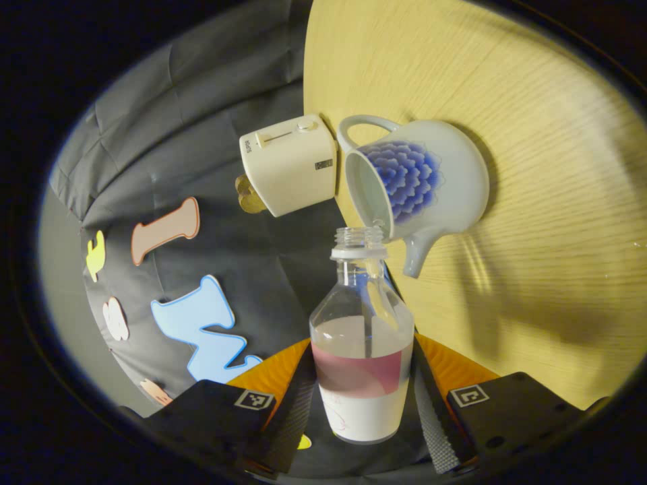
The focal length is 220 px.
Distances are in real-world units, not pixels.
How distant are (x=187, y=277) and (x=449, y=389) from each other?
0.633 meters

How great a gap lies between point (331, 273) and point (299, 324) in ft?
0.539

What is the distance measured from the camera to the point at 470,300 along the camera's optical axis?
163 mm

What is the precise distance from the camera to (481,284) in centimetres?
14.1

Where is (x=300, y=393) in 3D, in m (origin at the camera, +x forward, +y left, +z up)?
(0.085, 0.016, -0.087)

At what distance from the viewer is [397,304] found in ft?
0.356

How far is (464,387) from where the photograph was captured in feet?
0.186

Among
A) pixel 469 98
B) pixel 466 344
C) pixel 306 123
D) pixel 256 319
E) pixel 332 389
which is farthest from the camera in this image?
pixel 256 319

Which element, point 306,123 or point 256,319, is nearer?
point 306,123

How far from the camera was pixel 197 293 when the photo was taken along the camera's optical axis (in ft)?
1.645

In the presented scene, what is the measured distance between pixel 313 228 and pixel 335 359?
1.492ft

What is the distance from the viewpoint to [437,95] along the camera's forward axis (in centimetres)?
9.7

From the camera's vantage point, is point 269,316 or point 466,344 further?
point 269,316

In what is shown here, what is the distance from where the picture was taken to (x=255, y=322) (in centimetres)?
48.6

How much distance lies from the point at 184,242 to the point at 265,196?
35.8cm

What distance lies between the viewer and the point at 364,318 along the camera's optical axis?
100mm

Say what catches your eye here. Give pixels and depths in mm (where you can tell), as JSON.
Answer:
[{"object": "bottle", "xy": [361, 350], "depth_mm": 94}, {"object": "worktop", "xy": [531, 168]}, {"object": "teapot", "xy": [437, 182]}, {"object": "toaster", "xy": [288, 165], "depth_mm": 319}]

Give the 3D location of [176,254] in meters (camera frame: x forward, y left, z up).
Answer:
(0.533, 0.443, -0.036)
